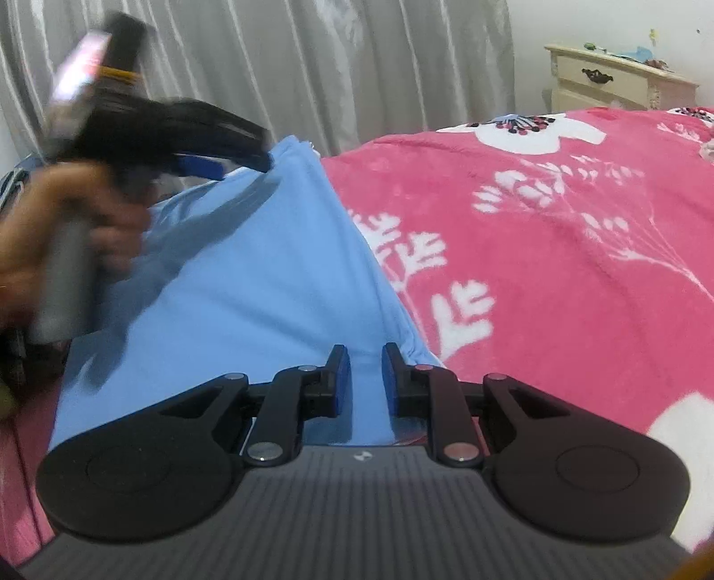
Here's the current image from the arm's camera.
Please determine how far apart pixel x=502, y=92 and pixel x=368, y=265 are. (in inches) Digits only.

50.4

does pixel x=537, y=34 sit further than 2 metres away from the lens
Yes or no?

no

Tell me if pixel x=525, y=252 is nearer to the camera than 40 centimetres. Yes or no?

yes

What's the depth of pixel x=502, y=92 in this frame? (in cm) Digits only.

109.5

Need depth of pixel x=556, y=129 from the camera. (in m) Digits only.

0.332

